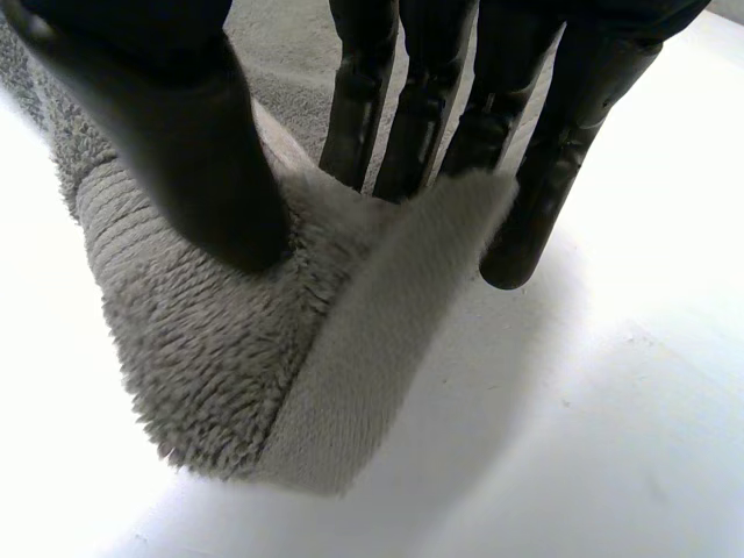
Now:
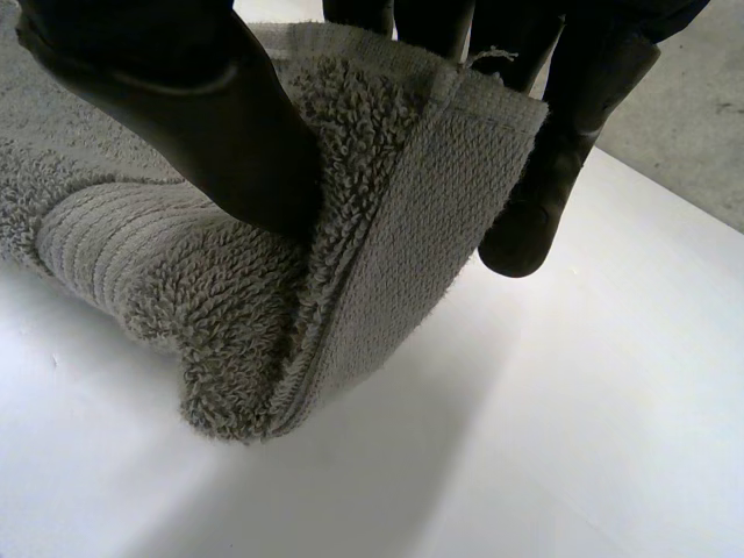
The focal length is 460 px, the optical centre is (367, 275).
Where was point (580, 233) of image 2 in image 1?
out of view
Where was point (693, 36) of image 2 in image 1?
out of view
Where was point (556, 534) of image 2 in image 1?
out of view
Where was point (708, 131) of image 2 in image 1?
out of view
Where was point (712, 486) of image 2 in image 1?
out of view
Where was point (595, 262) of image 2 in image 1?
out of view
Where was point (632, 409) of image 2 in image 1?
out of view
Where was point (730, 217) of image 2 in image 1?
out of view
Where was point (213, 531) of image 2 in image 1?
out of view
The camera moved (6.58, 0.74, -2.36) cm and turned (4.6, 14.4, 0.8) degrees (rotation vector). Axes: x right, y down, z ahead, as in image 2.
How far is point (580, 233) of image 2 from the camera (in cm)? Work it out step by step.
In image 1: out of view, so can't triangulate
Depth by eye ≈ 38.5 cm
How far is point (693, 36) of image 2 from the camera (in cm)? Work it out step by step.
In image 1: out of view, so can't triangulate
Depth by eye ≈ 51.6 cm
